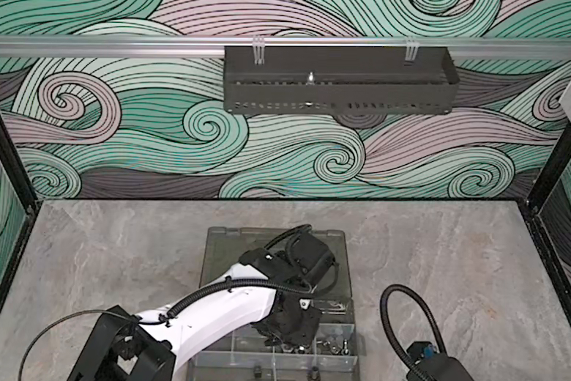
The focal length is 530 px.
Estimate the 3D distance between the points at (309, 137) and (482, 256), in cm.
45.0
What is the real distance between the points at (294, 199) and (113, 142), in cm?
43.3
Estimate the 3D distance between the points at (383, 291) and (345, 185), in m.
0.554
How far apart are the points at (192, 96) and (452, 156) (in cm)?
58.6
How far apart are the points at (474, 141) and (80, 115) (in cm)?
84.2
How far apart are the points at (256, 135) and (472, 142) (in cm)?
47.4
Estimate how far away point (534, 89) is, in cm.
106.0
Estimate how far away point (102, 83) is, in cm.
105.1
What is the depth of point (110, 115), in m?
1.112
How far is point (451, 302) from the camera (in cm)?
106.3
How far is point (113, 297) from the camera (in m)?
1.076
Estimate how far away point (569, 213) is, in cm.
115.3
